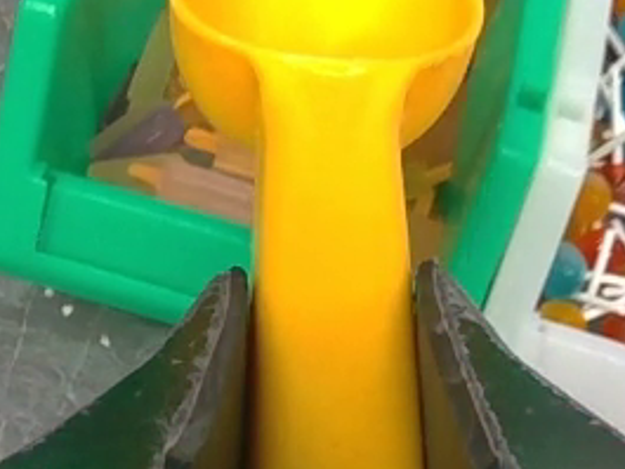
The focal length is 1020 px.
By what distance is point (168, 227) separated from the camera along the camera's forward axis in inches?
9.57

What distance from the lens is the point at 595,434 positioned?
0.090 meters

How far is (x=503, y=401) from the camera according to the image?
0.317 feet

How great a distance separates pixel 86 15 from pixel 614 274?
0.505 feet

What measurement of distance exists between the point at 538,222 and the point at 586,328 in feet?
0.156

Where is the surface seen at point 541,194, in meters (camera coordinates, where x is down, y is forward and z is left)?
(-0.009, 0.227, -0.052)

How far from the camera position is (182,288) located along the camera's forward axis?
24.6cm

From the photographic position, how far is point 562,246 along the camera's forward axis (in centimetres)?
27.1

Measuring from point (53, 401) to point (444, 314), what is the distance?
164mm

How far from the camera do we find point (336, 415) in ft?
0.414

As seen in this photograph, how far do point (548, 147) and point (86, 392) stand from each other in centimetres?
13.2

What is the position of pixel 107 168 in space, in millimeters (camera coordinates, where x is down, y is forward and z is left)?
(-18, 272, 54)

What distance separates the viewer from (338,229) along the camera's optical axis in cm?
14.3

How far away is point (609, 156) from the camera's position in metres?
0.291

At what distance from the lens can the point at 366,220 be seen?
0.144 metres

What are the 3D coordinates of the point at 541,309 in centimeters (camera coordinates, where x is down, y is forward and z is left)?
(2.0, 26.6, -6.0)
